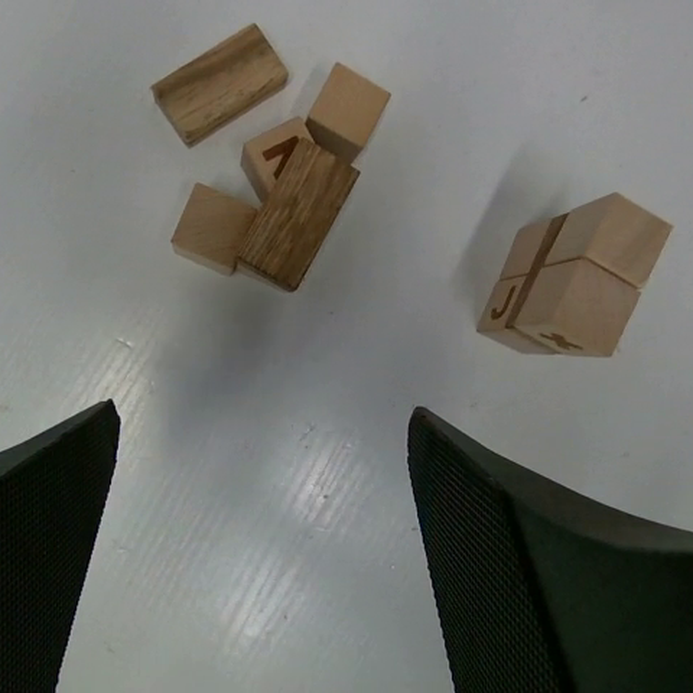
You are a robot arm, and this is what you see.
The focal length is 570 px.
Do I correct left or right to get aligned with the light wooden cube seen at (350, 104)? Right
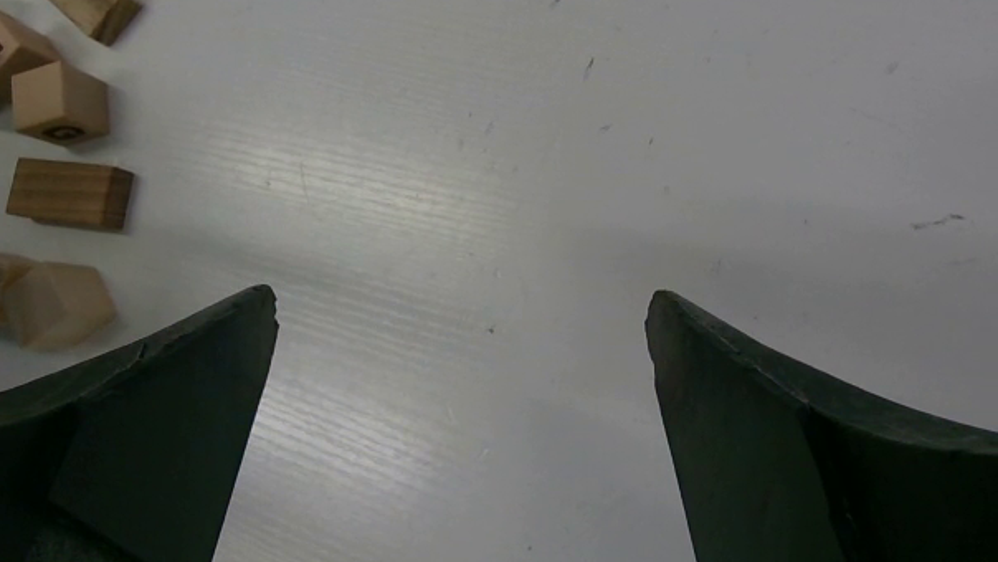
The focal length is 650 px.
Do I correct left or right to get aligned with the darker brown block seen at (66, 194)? Left
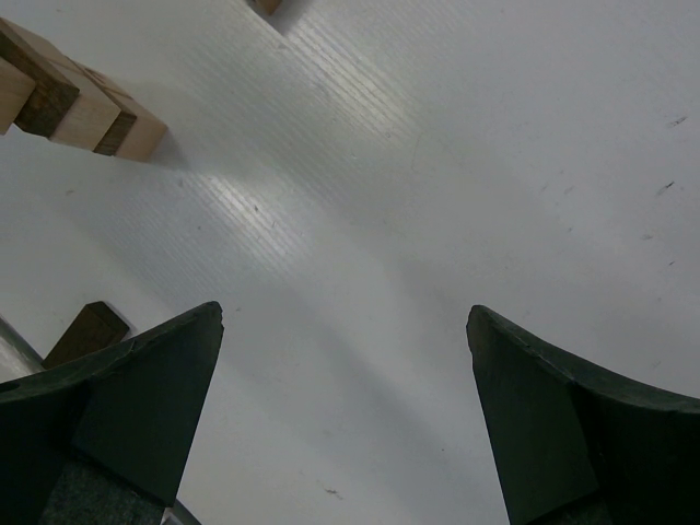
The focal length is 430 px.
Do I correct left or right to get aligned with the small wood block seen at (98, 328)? Left
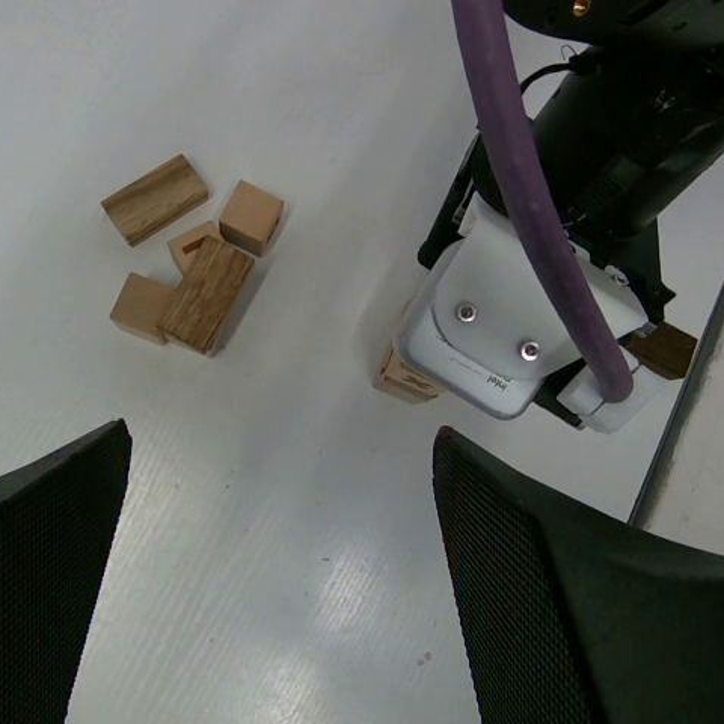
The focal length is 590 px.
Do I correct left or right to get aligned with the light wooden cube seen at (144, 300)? Left
